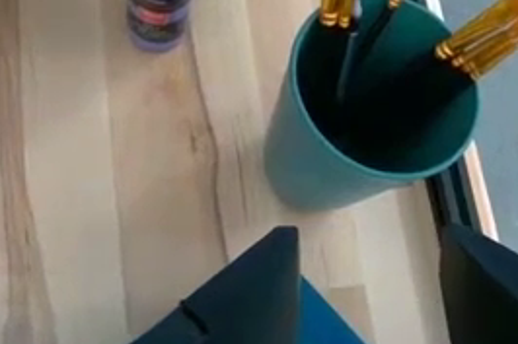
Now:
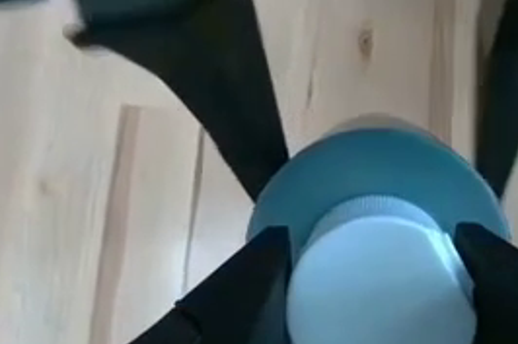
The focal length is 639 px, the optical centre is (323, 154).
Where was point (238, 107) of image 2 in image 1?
moved
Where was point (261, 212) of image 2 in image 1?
moved
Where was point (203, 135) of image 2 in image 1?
out of view
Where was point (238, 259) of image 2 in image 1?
on the gripper
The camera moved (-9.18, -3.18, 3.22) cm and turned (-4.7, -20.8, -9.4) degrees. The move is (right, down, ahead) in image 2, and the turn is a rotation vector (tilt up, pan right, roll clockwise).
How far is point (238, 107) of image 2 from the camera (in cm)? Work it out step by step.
Match in image 1: it moved, so can't triangulate
Depth by eye ≈ 15.6 cm
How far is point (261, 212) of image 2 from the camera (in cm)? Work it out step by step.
Match in image 1: it moved, so can't triangulate
Depth by eye ≈ 11.9 cm
